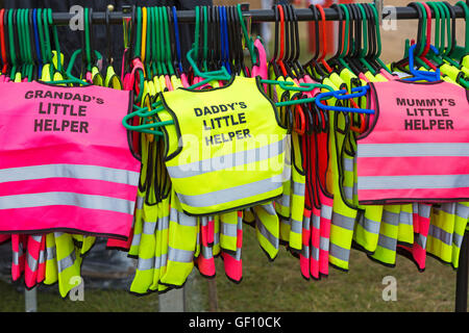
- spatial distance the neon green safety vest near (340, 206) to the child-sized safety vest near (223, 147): 0.40 m
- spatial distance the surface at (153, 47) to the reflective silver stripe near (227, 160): 0.39 m
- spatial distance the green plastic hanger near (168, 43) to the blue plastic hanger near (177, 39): 0.03 m
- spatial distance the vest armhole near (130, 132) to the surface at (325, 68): 0.59 m
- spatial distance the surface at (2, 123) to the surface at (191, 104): 0.46 m
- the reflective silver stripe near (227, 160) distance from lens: 1.82 m
